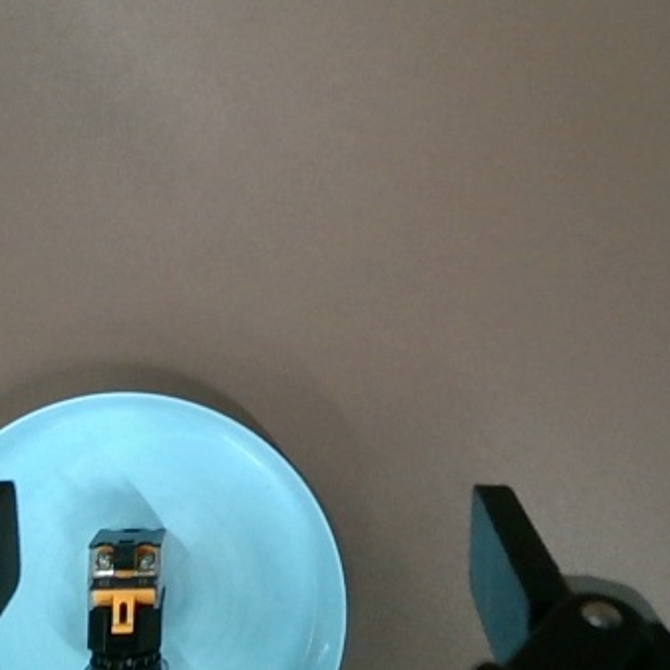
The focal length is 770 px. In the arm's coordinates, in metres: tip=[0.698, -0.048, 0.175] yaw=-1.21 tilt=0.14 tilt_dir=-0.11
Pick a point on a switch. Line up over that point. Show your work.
Switch: pixel (130, 613)
Spot straight below the gripper: (244, 392)
Gap right in the image ≈ -0.045 m
Gap up in the image ≈ -0.079 m
Image right, in the arm's axes = (cos(yaw), sin(yaw)) = (cos(-1.21), sin(-1.21)) = (0.353, -0.936)
Image up, in the arm's axes = (-sin(yaw), cos(yaw)) = (0.936, 0.353)
Move = gap right * image right + gap up * image up = -0.045 * (0.353, -0.936) + (-0.079) * (0.936, 0.353) = (-0.090, 0.014) m
New position = tip + move = (0.698, -0.048) + (-0.090, 0.014) = (0.608, -0.034) m
Distance to move = sqrt((-0.090)^2 + 0.014^2) = 0.091 m
Lined up before the move (within 0.02 m)? 0.091 >= 0.02, so no
